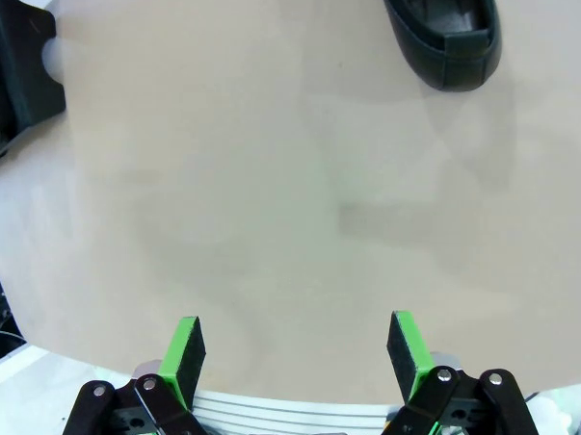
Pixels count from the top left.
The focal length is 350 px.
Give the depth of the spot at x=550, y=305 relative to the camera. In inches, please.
9.7 in

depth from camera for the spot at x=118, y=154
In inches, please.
14.6 in

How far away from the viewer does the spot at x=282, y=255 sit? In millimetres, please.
327 mm

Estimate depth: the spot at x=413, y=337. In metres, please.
0.115 m

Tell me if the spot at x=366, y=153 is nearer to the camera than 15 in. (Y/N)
Y

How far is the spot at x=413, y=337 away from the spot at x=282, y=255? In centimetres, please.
21.9 cm

